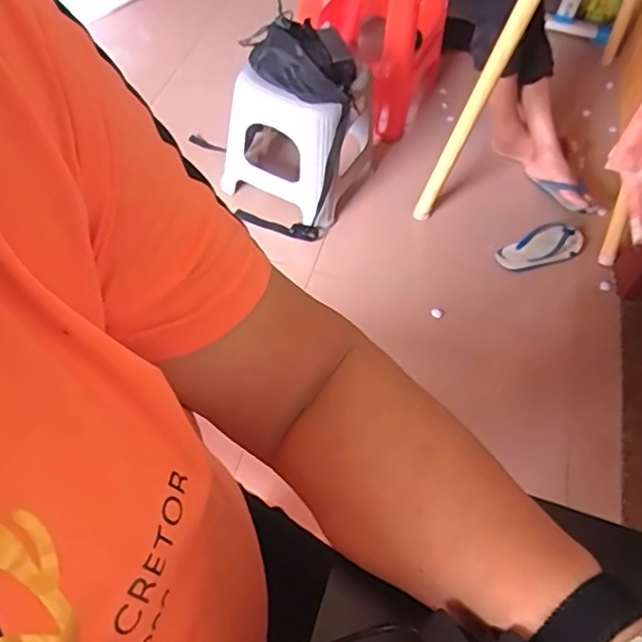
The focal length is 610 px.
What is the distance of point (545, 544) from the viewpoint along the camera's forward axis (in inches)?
10.13

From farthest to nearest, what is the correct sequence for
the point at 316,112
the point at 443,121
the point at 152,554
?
the point at 443,121 → the point at 316,112 → the point at 152,554

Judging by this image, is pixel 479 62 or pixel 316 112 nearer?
pixel 316 112

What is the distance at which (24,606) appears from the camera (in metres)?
0.20

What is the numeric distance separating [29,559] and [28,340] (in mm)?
76

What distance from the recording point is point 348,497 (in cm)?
30.0

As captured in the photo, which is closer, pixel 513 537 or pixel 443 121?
pixel 513 537

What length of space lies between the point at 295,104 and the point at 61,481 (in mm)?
1179

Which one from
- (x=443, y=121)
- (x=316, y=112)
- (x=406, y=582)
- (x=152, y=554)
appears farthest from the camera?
(x=443, y=121)

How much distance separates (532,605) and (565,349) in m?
1.25

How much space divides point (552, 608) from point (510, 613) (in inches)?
0.66

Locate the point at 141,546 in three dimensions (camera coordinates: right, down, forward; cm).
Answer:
(-7.3, 9.1, 24.2)

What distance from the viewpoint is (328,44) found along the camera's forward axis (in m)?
1.30

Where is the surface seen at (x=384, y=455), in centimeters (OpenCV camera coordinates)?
(3.0, 6.3, 28.7)

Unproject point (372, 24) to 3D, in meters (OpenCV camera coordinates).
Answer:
(0.150, -0.864, 1.804)

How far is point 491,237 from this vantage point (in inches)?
61.07

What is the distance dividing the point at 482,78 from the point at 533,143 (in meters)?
0.38

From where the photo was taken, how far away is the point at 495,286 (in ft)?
4.94

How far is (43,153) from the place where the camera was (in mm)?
197

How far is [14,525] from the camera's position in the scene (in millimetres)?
205

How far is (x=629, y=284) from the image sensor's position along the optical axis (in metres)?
1.56

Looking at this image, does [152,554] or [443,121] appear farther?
[443,121]

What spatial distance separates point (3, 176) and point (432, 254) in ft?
4.71
